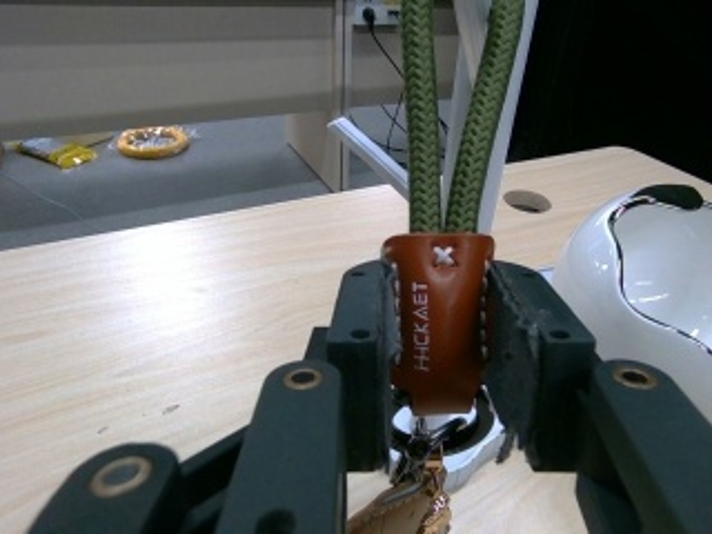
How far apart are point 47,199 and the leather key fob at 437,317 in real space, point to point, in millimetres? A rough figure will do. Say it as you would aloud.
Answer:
one thousand nine hundred seventy-three millimetres
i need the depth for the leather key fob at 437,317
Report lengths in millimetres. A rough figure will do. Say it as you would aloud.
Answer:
ninety-six millimetres
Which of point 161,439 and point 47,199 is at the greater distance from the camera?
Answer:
point 47,199
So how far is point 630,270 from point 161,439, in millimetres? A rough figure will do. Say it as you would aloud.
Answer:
two hundred eighty-six millimetres
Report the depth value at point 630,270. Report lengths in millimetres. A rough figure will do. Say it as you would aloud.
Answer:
two hundred eighty-six millimetres
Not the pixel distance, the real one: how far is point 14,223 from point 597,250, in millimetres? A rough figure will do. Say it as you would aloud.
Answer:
one thousand eight hundred thirty-three millimetres
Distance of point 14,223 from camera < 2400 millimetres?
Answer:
yes
